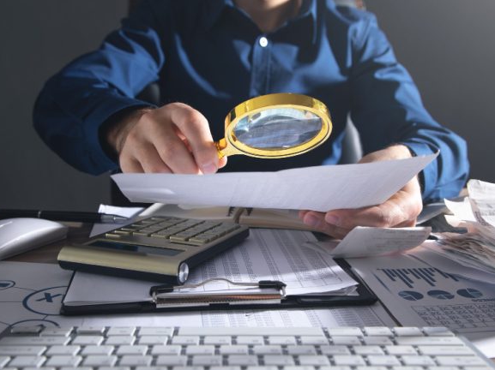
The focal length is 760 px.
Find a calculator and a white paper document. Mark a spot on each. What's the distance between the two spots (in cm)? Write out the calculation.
Calculator: at (153, 248), depth ≈ 61.5 cm
White paper document: at (279, 187), depth ≈ 62.5 cm
Gap across the image ≈ 11.3 cm
Depth gap = 62.5 - 61.5 = 1.0 cm
Distance = √(gap across the image² + depth gap²) = √(11.3² + 1.0²) = 11.3 cm
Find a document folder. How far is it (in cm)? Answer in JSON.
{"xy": [226, 301], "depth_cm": 54.7}
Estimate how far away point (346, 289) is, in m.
0.579
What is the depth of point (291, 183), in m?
0.620
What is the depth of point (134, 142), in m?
0.708
